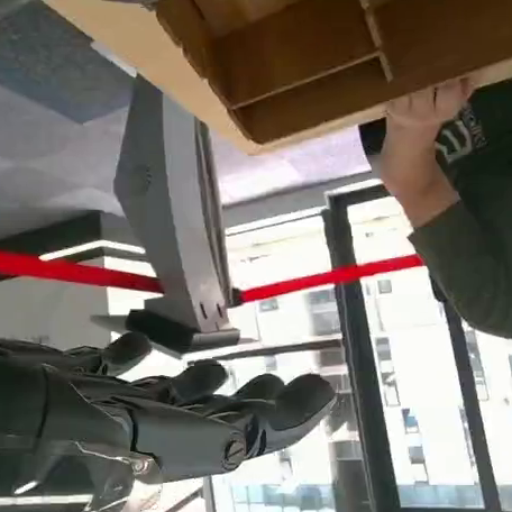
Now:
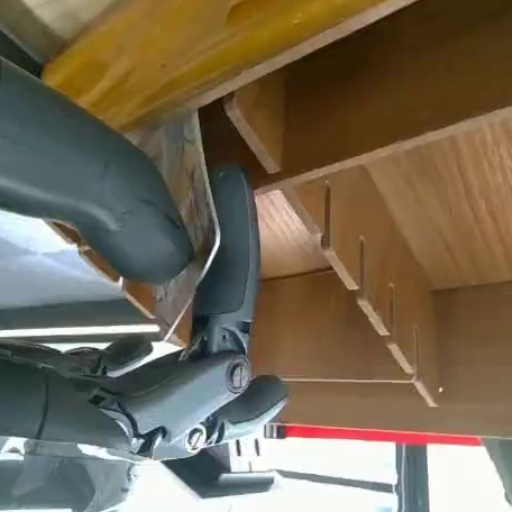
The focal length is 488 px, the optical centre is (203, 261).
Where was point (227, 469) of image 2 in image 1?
[198, 331]
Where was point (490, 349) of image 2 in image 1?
[418, 26]
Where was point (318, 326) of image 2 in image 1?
[283, 43]
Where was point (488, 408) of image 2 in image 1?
[423, 67]
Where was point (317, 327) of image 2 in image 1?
[282, 45]
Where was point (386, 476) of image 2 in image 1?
[333, 334]
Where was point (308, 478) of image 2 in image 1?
[265, 353]
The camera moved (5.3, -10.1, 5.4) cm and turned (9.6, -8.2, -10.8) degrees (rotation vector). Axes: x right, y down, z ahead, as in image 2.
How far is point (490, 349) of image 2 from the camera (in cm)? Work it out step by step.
Same point in image 1: (418, 26)
Lens distortion: small
With the camera's turn undone = (418, 26) rotated by (-9.6, 8.2, 10.8) degrees = (526, 156)
Shift in y = 156 - 349 = -193 px
Pixels from centre = 156 - 261 = -105 px
Depth = (focal length * move down - pixels from centre * move ahead) / shift = (488 * (-10.1) - (-105) * 5.4) / (-193) = (-4928.8 - (-567)) / (-193) = -4361.8 / (-193) = 22.6 cm
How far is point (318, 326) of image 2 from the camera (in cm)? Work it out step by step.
Same point in image 1: (283, 43)
Lens distortion: small
With the camera's turn undone = (283, 43) rotated by (-9.6, 8.2, 10.8) degrees = (382, 153)
Shift in y = 153 - 326 = -173 px
Pixels from centre = 153 - 261 = -108 px
Depth = (focal length * move down - pixels from centre * move ahead) / shift = (488 * (-10.1) - (-108) * 5.4) / (-173) = (-4928.8 - (-583.2)) / (-173) = -4345.6 / (-173) = 25.1 cm
